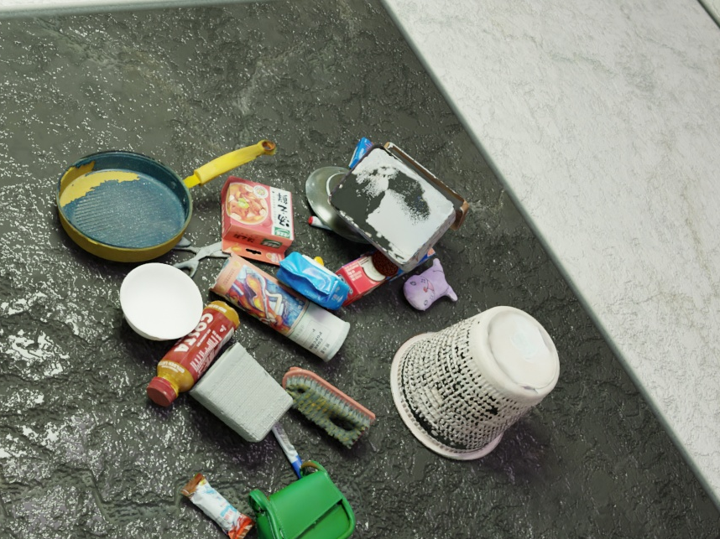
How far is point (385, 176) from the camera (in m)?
1.433
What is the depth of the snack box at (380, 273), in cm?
131.9
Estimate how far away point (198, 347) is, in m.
1.062
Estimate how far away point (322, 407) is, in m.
1.114
